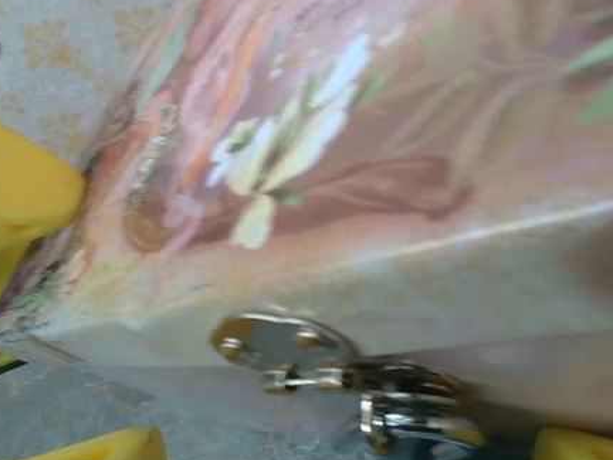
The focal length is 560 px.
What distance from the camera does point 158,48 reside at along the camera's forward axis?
0.18m

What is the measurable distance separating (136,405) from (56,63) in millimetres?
471

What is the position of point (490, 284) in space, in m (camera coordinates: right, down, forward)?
(0.014, 0.004, 0.042)

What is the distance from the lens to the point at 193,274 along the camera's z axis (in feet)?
0.24

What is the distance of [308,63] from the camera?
0.271ft

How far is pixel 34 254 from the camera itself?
154 millimetres

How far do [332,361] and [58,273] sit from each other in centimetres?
8.2

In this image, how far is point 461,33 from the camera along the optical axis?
55 mm

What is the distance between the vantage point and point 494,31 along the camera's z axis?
0.05m

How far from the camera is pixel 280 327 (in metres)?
0.06

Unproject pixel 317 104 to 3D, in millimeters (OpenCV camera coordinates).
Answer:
(1, -16, 73)

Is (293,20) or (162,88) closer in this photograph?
(293,20)

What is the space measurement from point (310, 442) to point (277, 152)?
0.11m

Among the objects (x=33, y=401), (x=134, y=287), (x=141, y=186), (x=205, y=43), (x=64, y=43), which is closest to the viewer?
(x=134, y=287)

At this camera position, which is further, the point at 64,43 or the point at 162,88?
the point at 64,43

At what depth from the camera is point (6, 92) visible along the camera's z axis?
58.6 centimetres

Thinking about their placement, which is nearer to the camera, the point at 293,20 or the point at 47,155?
the point at 293,20

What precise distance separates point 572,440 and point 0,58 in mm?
640

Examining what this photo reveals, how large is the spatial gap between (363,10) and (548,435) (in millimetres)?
70

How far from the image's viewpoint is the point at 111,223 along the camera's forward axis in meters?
0.12

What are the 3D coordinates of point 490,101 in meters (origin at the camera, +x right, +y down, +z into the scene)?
(0.016, -0.011, 0.046)

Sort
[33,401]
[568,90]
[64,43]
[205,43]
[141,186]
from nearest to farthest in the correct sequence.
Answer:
[568,90] → [141,186] → [205,43] → [33,401] → [64,43]
